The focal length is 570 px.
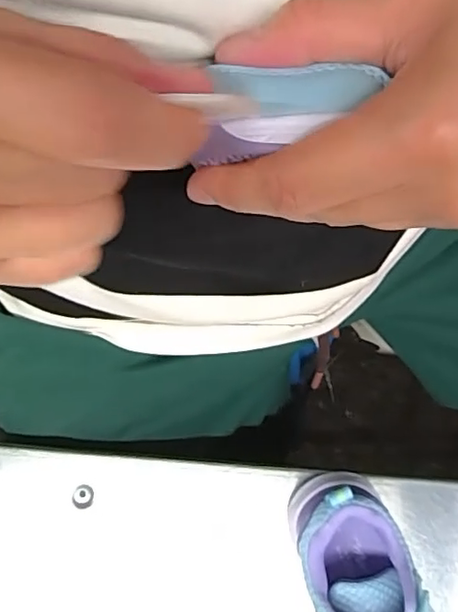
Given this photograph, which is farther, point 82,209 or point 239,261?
point 239,261

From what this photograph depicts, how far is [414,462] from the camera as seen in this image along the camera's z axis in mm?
1020

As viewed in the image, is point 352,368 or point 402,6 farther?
point 352,368

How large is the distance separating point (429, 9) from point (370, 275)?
12.8cm

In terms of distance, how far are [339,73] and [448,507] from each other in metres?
0.302

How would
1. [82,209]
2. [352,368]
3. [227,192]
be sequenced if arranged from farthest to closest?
1. [352,368]
2. [227,192]
3. [82,209]

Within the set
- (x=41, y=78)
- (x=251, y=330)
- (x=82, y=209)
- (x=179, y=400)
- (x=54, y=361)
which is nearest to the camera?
(x=41, y=78)

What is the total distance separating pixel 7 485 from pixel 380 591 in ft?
0.790

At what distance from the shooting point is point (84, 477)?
0.385 metres

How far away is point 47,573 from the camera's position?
37.7 cm

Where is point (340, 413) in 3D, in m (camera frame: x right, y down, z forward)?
(0.213, 0.200, 1.075)

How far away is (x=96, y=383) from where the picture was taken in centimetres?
37.0

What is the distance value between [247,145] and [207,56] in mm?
36

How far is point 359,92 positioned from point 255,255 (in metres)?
0.094

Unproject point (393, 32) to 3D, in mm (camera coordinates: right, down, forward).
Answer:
(46, -77, 155)

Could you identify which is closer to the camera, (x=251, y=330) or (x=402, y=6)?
(x=402, y=6)

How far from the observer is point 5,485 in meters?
0.385

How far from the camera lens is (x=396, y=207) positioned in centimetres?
15.6

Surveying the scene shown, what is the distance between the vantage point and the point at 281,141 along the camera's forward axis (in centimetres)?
15.8

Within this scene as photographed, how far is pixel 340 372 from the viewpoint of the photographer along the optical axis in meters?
1.096

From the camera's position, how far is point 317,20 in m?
0.158

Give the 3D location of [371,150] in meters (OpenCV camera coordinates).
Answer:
(0.036, -0.039, 0.141)

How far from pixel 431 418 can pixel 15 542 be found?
0.835m
